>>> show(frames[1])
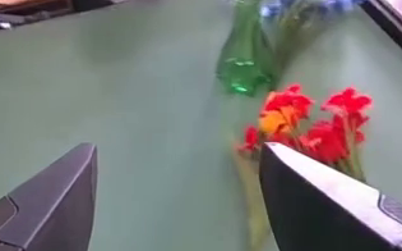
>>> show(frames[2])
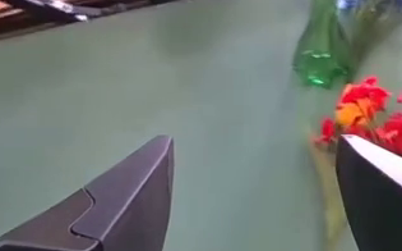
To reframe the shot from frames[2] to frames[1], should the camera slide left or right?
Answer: Right.
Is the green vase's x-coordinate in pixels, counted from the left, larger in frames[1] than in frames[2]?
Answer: No.
